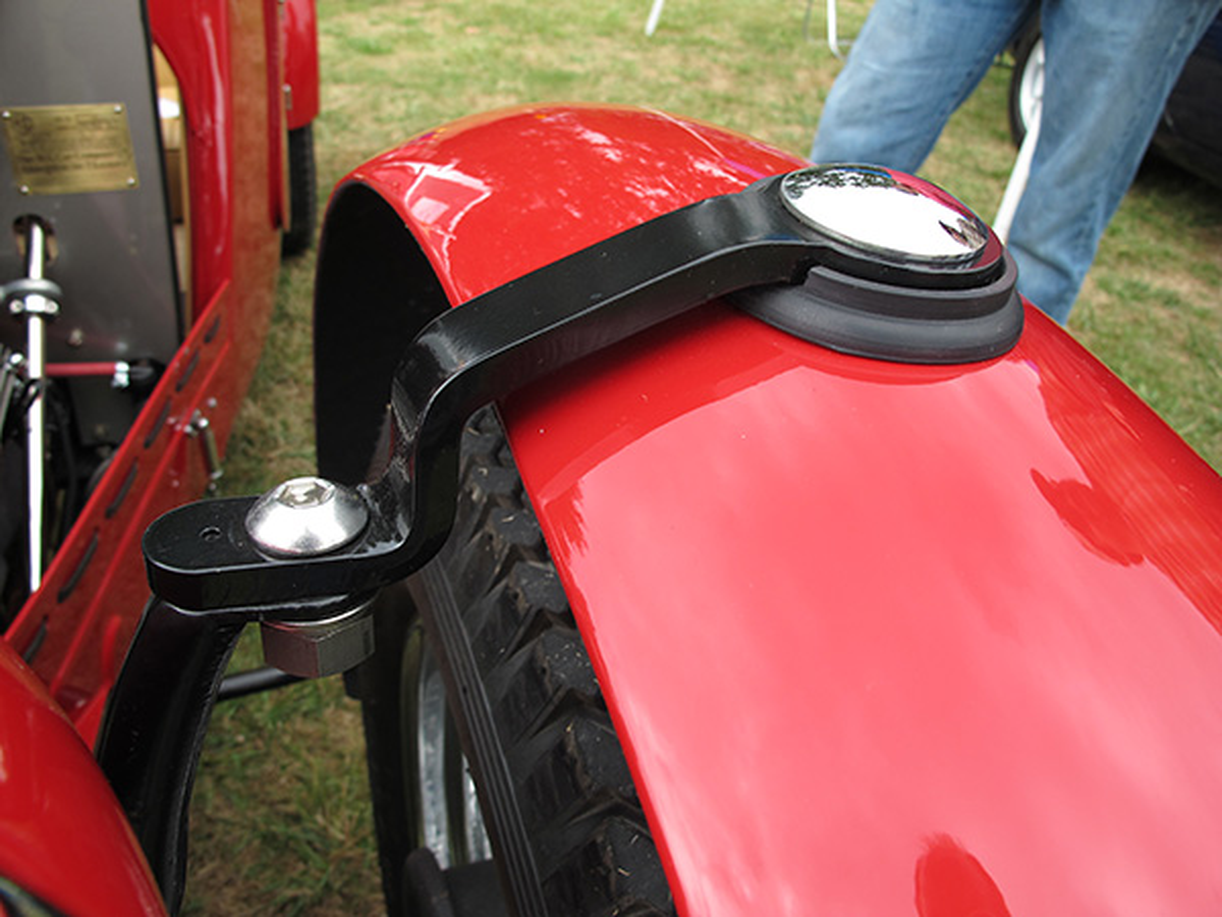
Depth to the hex nut at (x=318, y=644), please. Answer in cm. Number only. 44.4
Determine the length of the hex nut at (x=318, y=644). Answer in cm. Number only. 3.4
depth of the black painted metal arm at (x=487, y=373)
Answer in cm. Number only. 43.8
Please, the length of the chrome bolt head at (x=884, y=214)? Answer in cm. Number only. 7.3
